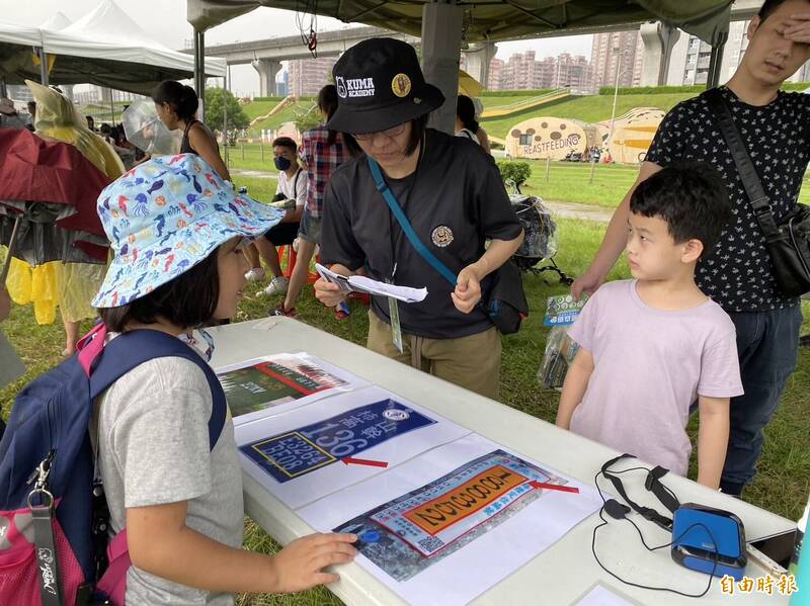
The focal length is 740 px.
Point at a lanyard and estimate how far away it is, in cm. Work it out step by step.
Location: (403, 205)
Edge pixels: (390, 281), (423, 137)
Apparent size = √((423 - 390)² + (281 - 137)²) = 148 px
Physical size ≈ 35.5 cm
Distance from the camera = focal length · physical size / apparent size = 740 · 35.5 / 148 = 177.5 cm
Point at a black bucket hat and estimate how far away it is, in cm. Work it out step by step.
Location: (381, 87)
Edge pixels: (337, 100), (422, 75)
Apparent size = √((422 - 337)² + (100 - 75)²) = 89 px
Physical size ≈ 19.2 cm
Distance from the camera = focal length · physical size / apparent size = 740 · 19.2 / 89 = 159.6 cm
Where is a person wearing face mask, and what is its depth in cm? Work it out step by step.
Location: (292, 215)
Edge pixels: (273, 292), (294, 141)
Apparent size = √((294 - 273)² + (292 - 141)²) = 152 px
Physical size ≈ 95.7 cm
Distance from the camera = focal length · physical size / apparent size = 740 · 95.7 / 152 = 465.9 cm
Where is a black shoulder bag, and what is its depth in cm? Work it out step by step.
Location: (502, 279)
Edge pixels: (367, 158), (522, 318)
Apparent size = √((522 - 367)² + (318 - 158)²) = 223 px
Physical size ≈ 55.0 cm
Distance from the camera = focal length · physical size / apparent size = 740 · 55.0 / 223 = 182.5 cm
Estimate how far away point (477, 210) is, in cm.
175.6
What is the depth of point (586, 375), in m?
1.660
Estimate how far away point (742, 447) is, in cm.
190.0
